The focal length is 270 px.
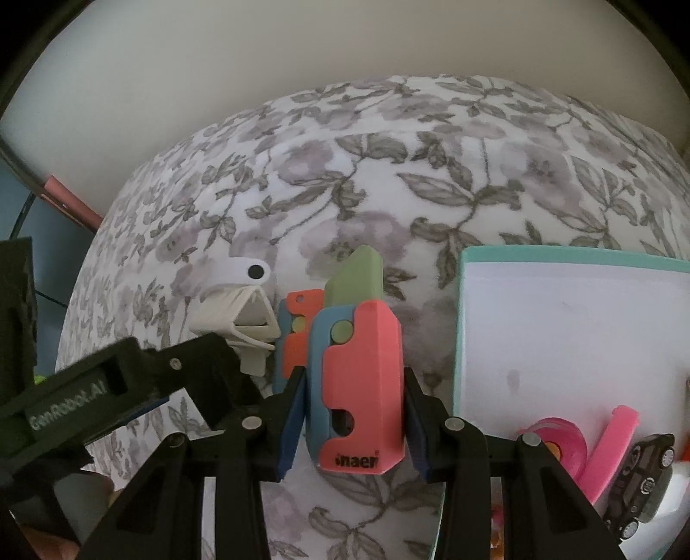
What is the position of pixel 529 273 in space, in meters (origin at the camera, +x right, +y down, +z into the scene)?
(0.101, -0.017, 0.124)

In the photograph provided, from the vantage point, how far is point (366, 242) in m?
0.172

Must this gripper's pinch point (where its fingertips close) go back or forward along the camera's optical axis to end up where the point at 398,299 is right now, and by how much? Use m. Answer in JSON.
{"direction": "forward", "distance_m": 0.023}

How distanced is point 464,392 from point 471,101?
0.909 feet

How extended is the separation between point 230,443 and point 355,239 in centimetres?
14.4

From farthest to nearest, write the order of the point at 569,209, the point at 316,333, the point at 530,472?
the point at 569,209 > the point at 316,333 > the point at 530,472

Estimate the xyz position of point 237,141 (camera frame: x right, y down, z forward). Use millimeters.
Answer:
(-157, -226, 295)

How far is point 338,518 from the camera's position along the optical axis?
0.383 feet

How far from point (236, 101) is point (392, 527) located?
59.2 centimetres

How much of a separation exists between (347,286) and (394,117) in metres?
0.206

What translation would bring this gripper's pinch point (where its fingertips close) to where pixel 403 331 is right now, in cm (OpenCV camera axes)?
(2.9, -2.1, 1.6)

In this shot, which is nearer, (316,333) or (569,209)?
(316,333)

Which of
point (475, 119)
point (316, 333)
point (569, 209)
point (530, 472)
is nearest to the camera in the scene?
point (530, 472)

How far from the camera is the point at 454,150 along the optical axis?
16.9cm

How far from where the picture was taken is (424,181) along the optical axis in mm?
175

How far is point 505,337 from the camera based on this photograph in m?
0.123

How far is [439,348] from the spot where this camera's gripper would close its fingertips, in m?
0.049

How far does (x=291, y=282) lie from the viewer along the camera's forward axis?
0.179 m

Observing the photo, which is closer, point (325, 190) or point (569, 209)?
point (569, 209)

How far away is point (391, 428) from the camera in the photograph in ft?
0.291

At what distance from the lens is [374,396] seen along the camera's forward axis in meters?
0.091

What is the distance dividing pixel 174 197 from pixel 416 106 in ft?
1.112

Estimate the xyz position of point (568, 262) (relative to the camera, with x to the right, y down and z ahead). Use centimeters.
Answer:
(11.9, -2.3, 10.7)

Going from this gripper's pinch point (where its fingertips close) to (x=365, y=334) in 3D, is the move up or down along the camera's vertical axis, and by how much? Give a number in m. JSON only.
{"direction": "up", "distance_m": 0.025}

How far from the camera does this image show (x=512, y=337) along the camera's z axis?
122 millimetres

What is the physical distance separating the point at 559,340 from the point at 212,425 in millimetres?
195

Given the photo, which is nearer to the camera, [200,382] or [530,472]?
[530,472]
